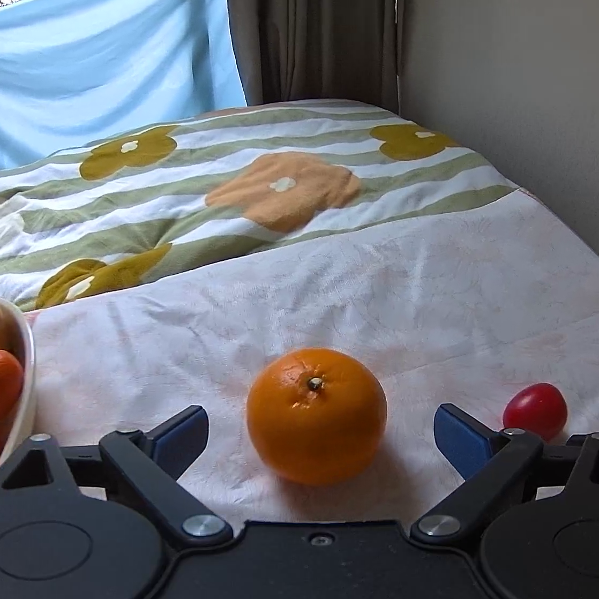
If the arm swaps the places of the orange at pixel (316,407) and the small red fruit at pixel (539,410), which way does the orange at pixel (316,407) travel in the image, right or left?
right

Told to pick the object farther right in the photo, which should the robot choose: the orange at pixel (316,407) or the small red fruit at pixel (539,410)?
the small red fruit

